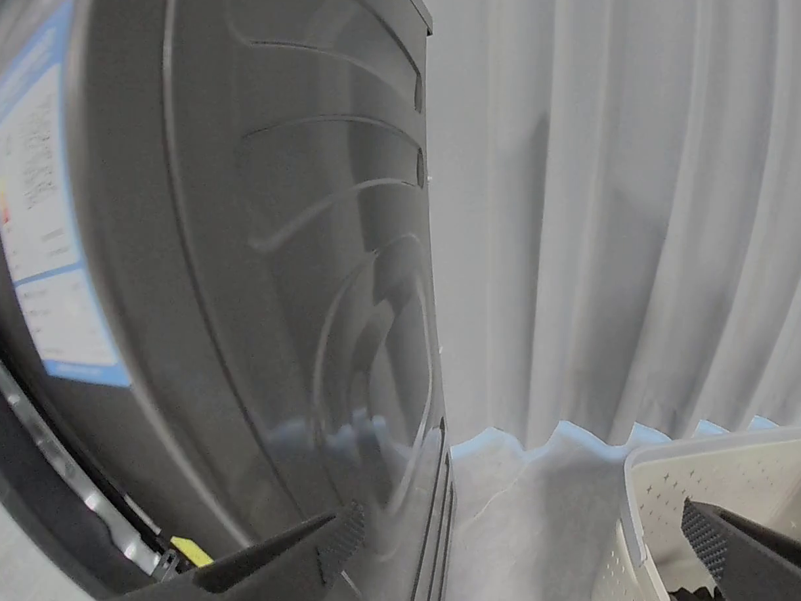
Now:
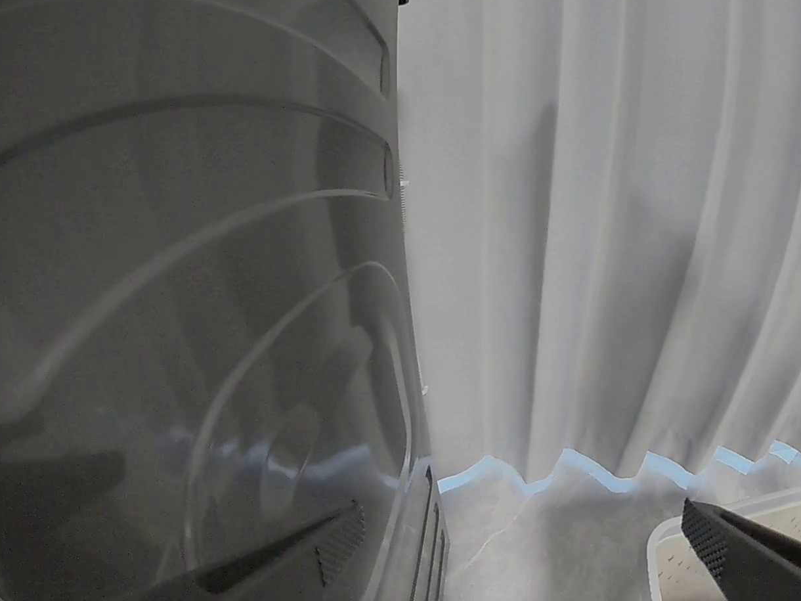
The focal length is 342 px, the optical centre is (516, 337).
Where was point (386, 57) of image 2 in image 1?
[419, 81]
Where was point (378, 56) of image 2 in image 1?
[414, 80]
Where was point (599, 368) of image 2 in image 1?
[590, 344]
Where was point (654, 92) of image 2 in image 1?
[633, 102]
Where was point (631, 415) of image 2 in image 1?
[619, 386]
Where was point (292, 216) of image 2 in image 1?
[375, 196]
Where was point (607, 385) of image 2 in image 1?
[597, 359]
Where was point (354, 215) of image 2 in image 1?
[403, 200]
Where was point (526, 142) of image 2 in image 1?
[525, 147]
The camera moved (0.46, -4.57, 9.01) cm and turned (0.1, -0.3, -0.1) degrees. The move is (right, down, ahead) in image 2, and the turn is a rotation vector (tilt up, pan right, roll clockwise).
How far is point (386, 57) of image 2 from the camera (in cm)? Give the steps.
Match in image 1: (419, 81)
Lens distortion: too large to triangulate
Depth by eye: about 22.0 cm
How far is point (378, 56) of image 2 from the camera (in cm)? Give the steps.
Match in image 1: (414, 80)
Lens distortion: too large to triangulate
Depth by eye: about 20.5 cm
